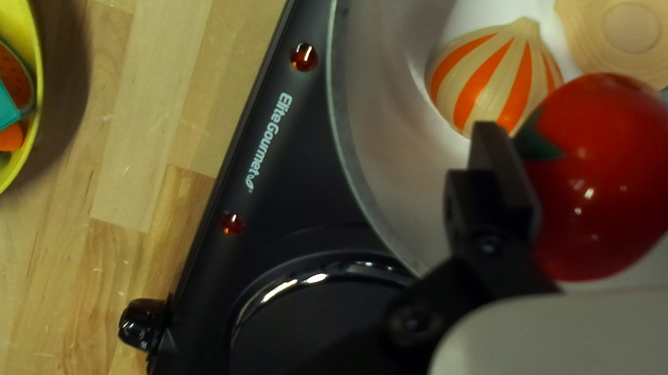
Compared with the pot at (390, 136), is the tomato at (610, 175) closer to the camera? Yes
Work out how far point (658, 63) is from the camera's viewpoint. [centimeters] Point (658, 63) sits about 19.7 centimeters away.
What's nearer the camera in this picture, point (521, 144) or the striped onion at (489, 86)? Point (521, 144) is nearer.
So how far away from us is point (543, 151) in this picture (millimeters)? I'd estimate 143 millimeters.
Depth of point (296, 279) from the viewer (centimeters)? It's roughly 30.5 centimeters from the lens.
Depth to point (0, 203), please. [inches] 14.3 inches or so.
